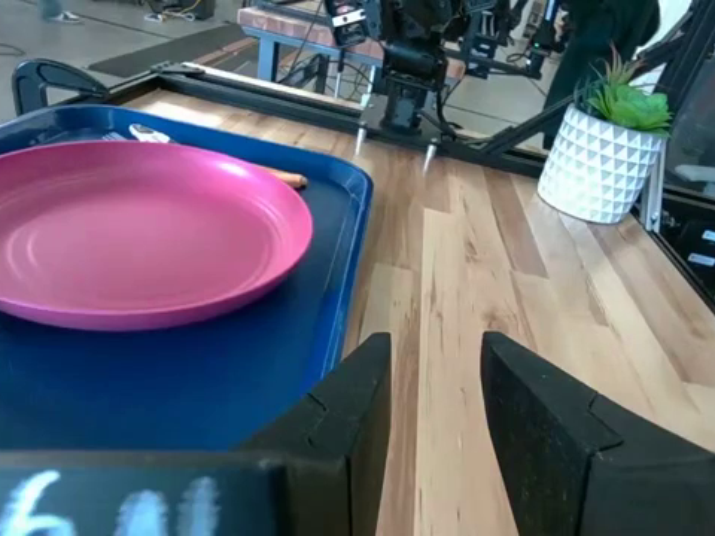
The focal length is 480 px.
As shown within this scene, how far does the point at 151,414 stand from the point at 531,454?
246mm

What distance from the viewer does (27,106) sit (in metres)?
0.609

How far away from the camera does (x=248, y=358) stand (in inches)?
12.55

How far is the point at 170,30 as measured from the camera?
4.722m

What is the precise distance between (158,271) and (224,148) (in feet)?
0.847

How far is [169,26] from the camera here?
4838mm

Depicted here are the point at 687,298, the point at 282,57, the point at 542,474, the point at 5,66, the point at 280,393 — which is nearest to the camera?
the point at 542,474

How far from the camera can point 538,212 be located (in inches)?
24.60

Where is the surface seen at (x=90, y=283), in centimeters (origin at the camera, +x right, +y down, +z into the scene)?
(-17.8, 1.1, 33.7)

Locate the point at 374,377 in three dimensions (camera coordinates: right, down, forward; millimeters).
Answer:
(3, 18, 81)

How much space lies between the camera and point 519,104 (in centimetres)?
379.0

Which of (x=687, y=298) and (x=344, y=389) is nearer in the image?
(x=344, y=389)

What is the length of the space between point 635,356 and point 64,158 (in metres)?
0.514

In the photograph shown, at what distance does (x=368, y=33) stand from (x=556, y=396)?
1.843 ft

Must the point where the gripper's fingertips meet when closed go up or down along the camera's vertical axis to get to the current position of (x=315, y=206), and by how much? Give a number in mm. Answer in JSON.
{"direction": "up", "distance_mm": 86}

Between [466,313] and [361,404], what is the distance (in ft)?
1.135

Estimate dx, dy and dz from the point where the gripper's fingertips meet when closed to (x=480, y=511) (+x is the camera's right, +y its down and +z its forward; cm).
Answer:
(4.7, 11.1, 14.4)

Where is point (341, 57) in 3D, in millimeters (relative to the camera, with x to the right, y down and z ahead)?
(-48, -697, 1606)

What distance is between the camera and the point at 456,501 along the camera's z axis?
0.255 metres

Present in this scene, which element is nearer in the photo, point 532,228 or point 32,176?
point 32,176

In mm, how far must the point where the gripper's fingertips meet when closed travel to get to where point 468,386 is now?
238

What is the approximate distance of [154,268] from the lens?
0.365 m

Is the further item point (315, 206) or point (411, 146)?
point (411, 146)

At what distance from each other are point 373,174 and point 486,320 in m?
0.293

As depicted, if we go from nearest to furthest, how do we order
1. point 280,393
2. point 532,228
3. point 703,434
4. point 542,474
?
point 542,474
point 280,393
point 703,434
point 532,228

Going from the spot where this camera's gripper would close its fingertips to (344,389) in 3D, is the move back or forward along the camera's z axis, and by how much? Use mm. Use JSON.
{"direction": "back", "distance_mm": 32}

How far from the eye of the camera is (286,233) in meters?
0.415
